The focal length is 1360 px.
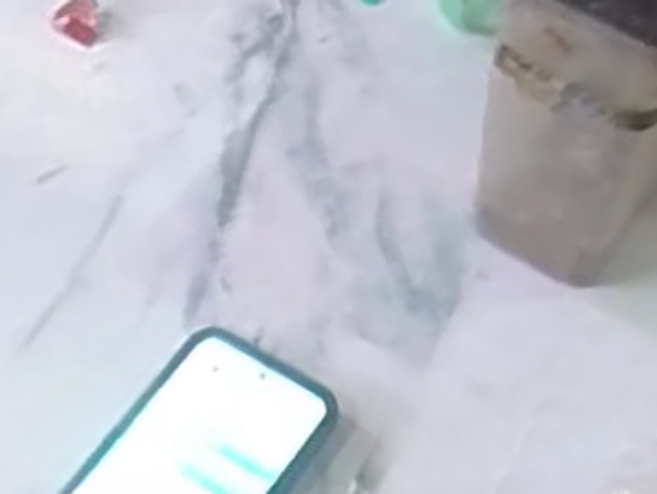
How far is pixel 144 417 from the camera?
61.0cm

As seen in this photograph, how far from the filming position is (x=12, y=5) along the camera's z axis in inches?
30.37

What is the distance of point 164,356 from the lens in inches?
25.37

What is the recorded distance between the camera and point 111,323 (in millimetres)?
661

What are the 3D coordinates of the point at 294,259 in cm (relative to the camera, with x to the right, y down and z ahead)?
(-1.7, 0.6, 68.1)

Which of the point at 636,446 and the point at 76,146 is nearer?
the point at 636,446

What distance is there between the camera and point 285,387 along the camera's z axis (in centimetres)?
62.1

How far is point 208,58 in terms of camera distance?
75.5 centimetres

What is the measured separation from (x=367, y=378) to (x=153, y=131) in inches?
7.46

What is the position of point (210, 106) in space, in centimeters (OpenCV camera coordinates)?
(-6.4, -7.6, 74.1)

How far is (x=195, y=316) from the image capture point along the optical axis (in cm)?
67.0

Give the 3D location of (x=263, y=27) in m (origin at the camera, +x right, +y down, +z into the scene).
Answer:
(-0.037, -0.124, 0.767)

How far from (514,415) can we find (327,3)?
0.929ft

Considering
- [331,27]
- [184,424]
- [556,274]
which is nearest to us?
[184,424]

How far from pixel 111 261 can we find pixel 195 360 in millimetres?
84

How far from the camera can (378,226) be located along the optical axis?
69.8 centimetres

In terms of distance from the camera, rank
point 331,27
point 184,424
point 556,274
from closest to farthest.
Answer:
point 184,424
point 556,274
point 331,27

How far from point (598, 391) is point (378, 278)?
12.1cm

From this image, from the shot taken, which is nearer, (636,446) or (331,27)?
(636,446)

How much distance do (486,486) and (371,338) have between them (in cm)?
9.2

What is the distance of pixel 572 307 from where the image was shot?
2.171 feet

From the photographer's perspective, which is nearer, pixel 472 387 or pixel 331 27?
pixel 472 387

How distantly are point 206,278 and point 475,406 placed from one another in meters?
0.15
